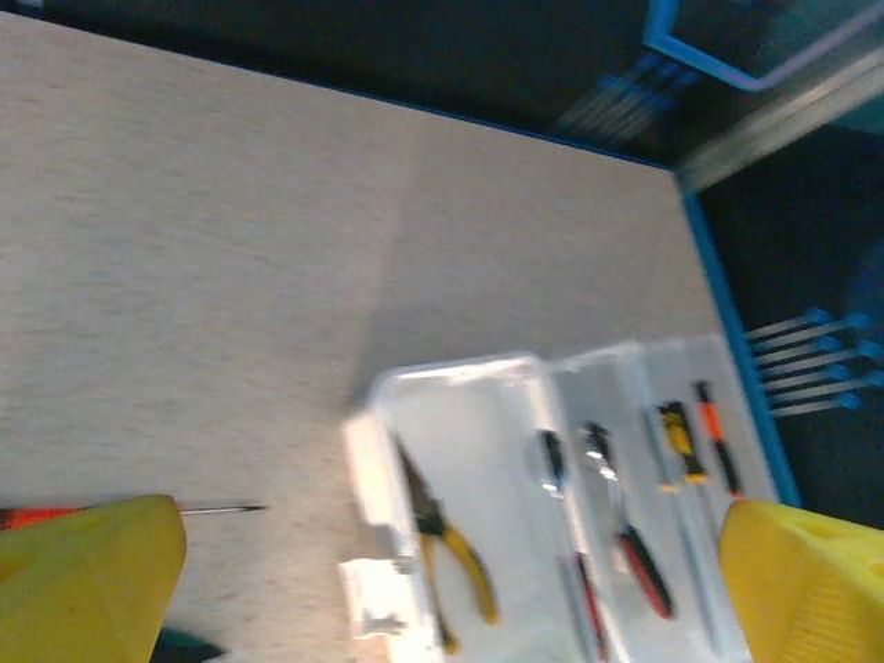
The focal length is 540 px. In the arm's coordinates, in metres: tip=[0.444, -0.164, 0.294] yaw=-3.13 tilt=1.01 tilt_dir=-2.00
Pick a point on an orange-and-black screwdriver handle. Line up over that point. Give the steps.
Orange-and-black screwdriver handle: at (700, 387)
Spot straight below the gripper: (178, 545)
Offset right in the picture: about 0.345 m
Offset up in the picture: about 0.125 m
Picture right, in the arm's axes = (cos(yaw), sin(yaw)) = (cos(-3.13), sin(-3.13)) = (-1.000, -0.012)
Picture up, in the arm's axes = (-sin(yaw), cos(yaw)) = (0.012, -1.000)
Move = offset right * picture right + offset up * picture up = 0.345 * (-1.000, -0.012) + 0.125 * (0.012, -1.000) = (-0.343, -0.129) m
Target = tip + move = (0.444, -0.164) + (-0.343, -0.129) = (0.101, -0.293) m
Distance to move = sqrt((-0.343)^2 + (-0.129)^2) = 0.366 m
Already lined up (within 0.02 m)? 0.366 >= 0.02, so no
